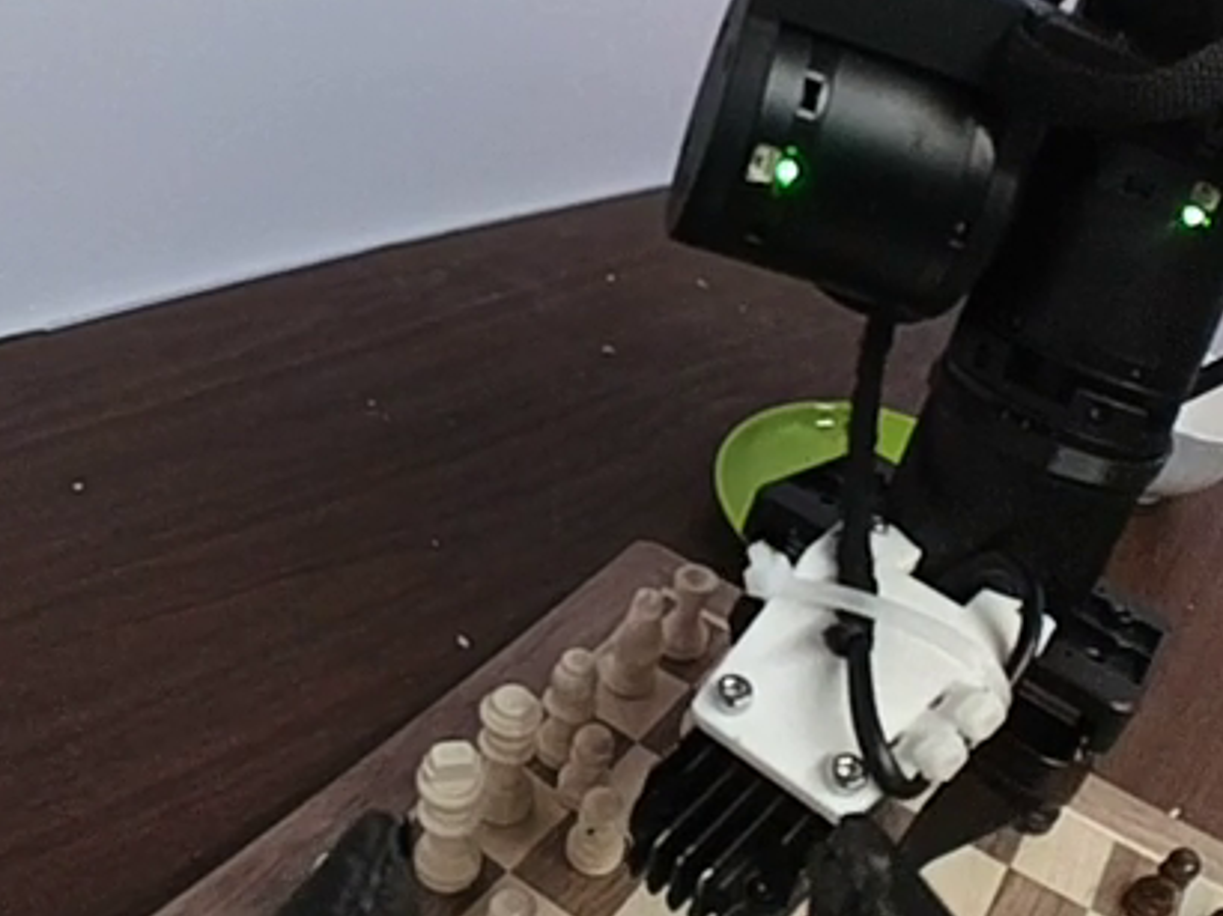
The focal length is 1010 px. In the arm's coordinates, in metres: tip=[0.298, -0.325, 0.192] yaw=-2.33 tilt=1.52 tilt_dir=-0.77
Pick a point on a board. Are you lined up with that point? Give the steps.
Board: at (1033, 896)
Spot straight below the gripper: below the image
Gap right in the image ≈ 0.148 m
Gap up in the image ≈ 0.088 m
Image right, in the arm's axes = (cos(yaw), sin(yaw)) = (cos(-2.33), sin(-2.33)) = (-0.688, -0.725)
Image up, in the arm's axes = (-sin(yaw), cos(yaw)) = (0.725, -0.688)
Move = gap right · image right + gap up · image up = 0.148 · (-0.688, -0.725) + 0.088 · (0.725, -0.688) = (-0.038, -0.168) m
Target = tip + move = (0.298, -0.325) + (-0.038, -0.168) = (0.260, -0.493) m
Distance to move = √((-0.038)² + (-0.168)²) = 0.172 m
Lined up (within 0.02 m)? 0.172 ≥ 0.02, so no
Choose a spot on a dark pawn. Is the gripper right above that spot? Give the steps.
Dark pawn: at (1152, 896)
Spot straight below the gripper: below the image
Gap right in the image ≈ 0.183 m
Gap up in the image ≈ 0.079 m
Image right, in the arm's axes = (cos(yaw), sin(yaw)) = (cos(-2.33), sin(-2.33)) = (-0.688, -0.725)
Image up, in the arm's axes = (-sin(yaw), cos(yaw)) = (0.725, -0.688)
Move = gap right · image right + gap up · image up = 0.183 · (-0.688, -0.725) + 0.079 · (0.725, -0.688) = (-0.069, -0.187) m
Target = tip + move = (0.298, -0.325) + (-0.069, -0.187) = (0.229, -0.512) m
Distance to move = √((-0.069)² + (-0.187)²) = 0.199 m
Lined up (within 0.02 m)? 0.199 ≥ 0.02, so no
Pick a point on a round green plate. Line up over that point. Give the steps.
Round green plate: at (774, 446)
Spot straight below the gripper: below the image
Gap right in the image ≈ 0.097 m
Gap up in the image ≈ 0.331 m
Image right, in the arm's axes = (cos(yaw), sin(yaw)) = (cos(-2.33), sin(-2.33)) = (-0.688, -0.725)
Image up, in the arm's axes = (-sin(yaw), cos(yaw)) = (0.725, -0.688)
Move = gap right · image right + gap up · image up = 0.097 · (-0.688, -0.725) + 0.331 · (0.725, -0.688) = (0.173, -0.298) m
Target = tip + move = (0.298, -0.325) + (0.173, -0.298) = (0.471, -0.623) m
Distance to move = √(0.173² + (-0.298)²) = 0.345 m
Already lined up (within 0.02 m)? 0.345 ≥ 0.02, so no
